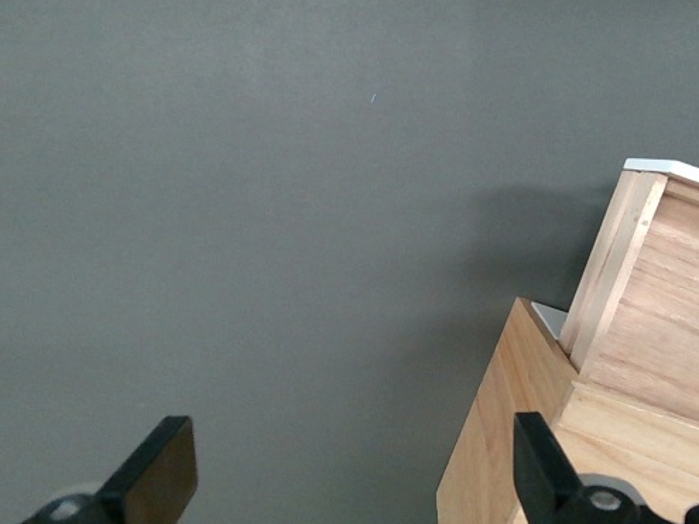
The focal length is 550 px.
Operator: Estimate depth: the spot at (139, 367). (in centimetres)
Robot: 64.7 cm
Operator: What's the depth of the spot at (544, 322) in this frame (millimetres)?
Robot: 503 mm
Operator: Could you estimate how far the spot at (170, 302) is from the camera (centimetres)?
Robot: 62.1 cm
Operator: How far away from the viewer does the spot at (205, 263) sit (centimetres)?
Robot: 60.4 cm
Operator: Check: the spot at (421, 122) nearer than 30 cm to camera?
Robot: No
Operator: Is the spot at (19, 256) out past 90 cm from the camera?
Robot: No
